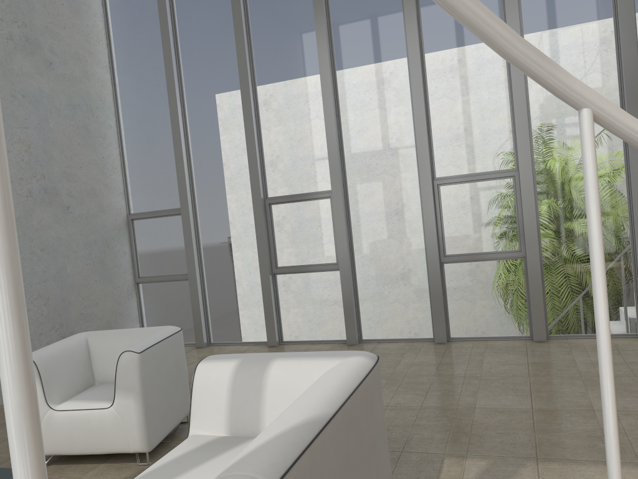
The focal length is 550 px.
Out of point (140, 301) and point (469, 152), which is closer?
point (469, 152)

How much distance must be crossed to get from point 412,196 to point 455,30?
5.34 feet

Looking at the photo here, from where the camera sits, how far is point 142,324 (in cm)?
674

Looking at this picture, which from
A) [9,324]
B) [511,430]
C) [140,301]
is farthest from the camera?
[140,301]

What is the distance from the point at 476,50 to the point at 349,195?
1853 mm

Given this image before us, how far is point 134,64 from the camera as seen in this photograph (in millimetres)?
6515

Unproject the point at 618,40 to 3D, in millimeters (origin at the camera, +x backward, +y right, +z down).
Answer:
(-4830, 2617, -1740)

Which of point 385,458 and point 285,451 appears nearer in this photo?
point 285,451

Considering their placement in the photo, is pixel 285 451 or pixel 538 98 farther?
pixel 538 98

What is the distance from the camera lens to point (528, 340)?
522cm

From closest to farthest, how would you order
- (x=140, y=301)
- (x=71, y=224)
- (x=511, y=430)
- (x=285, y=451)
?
(x=285, y=451) → (x=511, y=430) → (x=71, y=224) → (x=140, y=301)

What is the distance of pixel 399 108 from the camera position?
553 centimetres

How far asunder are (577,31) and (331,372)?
167 inches

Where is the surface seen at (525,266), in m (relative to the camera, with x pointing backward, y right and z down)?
(-5.24, 1.96, 0.25)

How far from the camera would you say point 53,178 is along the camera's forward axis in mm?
5629

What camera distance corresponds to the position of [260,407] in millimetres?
2606

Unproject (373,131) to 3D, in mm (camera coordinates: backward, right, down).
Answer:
(-5632, 556, -1102)

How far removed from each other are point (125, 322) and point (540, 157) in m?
4.85

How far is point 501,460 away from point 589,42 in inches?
151

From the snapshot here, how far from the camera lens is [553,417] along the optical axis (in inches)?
133

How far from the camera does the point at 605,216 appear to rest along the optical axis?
499 cm

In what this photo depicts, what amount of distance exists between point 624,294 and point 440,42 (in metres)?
2.90

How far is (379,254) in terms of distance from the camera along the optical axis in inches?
225
